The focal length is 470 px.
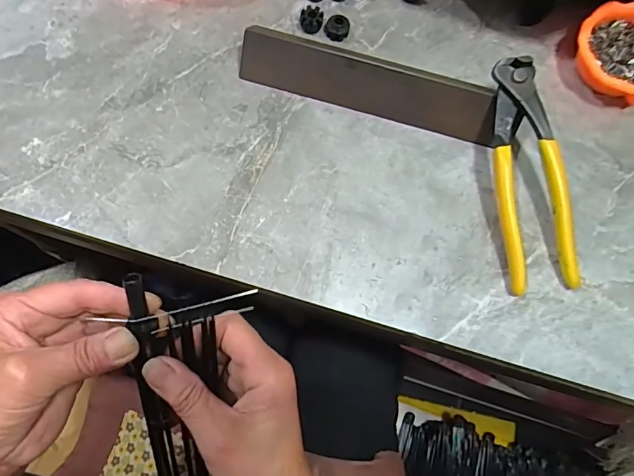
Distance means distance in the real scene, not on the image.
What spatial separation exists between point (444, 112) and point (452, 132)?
0.017m

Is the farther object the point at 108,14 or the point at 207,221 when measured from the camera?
the point at 108,14

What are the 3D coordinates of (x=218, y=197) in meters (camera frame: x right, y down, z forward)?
(-0.075, -0.030, 0.346)

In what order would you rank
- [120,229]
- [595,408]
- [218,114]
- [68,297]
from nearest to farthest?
[68,297], [120,229], [218,114], [595,408]

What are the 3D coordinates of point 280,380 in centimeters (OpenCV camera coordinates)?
(-2.2, 8.1, 26.3)

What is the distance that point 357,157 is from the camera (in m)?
0.367

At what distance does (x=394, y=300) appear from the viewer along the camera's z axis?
0.337 meters

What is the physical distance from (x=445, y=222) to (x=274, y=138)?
0.145 metres

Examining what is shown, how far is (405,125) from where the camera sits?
0.379 meters

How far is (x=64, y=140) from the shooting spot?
1.137 feet

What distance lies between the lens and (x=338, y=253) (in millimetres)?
344

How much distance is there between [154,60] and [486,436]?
3.511 feet

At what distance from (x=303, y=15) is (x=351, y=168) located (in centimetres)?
13.6

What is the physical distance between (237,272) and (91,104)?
0.590 ft

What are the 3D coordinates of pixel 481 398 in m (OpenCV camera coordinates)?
(0.379, 0.375, 1.115)

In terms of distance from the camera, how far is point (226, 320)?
0.899ft

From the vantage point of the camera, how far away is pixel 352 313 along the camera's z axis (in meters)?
0.333

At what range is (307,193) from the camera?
1.162 feet

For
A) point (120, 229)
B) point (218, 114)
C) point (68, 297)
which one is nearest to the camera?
point (68, 297)

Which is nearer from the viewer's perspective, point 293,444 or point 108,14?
point 293,444

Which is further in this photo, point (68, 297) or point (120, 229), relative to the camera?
point (120, 229)

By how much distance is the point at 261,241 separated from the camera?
1.117ft

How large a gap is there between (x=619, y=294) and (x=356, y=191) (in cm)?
20.4
